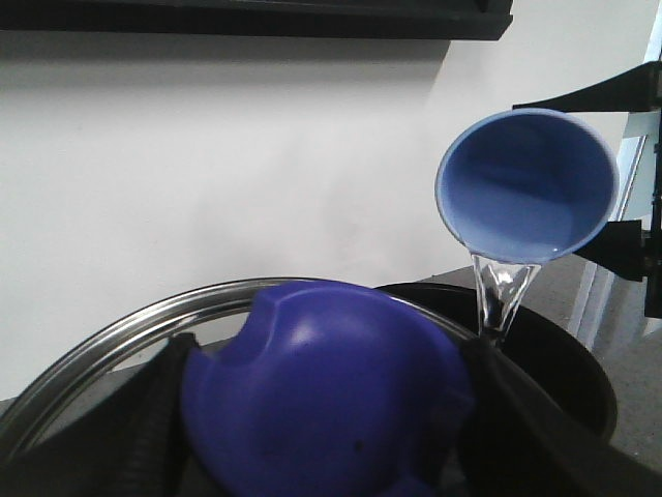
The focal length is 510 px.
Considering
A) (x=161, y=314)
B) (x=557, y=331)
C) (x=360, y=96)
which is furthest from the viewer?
(x=360, y=96)

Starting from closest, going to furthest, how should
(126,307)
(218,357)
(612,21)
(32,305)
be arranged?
(218,357) < (32,305) < (126,307) < (612,21)

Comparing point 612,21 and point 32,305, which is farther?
point 612,21

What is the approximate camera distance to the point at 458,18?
0.451m

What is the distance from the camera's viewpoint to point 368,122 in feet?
1.733

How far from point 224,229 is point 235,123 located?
4.02 inches

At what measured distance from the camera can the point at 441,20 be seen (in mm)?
444

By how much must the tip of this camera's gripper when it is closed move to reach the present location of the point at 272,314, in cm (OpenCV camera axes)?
(-1.4, -1.2, 0.5)

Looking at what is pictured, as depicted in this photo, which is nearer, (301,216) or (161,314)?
(161,314)

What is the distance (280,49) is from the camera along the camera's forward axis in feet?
1.474

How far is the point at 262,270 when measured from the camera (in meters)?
0.533

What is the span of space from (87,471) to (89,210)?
0.389 meters

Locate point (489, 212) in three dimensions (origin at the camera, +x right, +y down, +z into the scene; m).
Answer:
(0.093, -0.009, 0.300)

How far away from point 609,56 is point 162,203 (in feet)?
2.004

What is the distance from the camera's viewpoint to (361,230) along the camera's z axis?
0.583 meters

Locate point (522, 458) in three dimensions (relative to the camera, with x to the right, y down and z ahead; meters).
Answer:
(0.033, 0.040, 0.090)

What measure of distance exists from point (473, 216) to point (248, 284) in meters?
0.151

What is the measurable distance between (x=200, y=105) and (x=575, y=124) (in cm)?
29.5

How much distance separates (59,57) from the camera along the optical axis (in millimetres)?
367

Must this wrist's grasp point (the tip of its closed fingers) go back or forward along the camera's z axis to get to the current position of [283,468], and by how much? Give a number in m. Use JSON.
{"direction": "back", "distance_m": 0.018}

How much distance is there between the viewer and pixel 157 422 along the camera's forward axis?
0.297 ft

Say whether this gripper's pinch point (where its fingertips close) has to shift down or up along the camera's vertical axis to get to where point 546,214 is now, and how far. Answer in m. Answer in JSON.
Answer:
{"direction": "up", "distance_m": 0.040}

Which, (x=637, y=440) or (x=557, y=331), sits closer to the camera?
(x=557, y=331)

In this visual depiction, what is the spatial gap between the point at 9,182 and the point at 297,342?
0.354m

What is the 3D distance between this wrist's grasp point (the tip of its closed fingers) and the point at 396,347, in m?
0.017

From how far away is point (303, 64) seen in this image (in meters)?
0.466

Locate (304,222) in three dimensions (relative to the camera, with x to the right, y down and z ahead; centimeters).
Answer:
(-2.9, -0.6, 53.6)
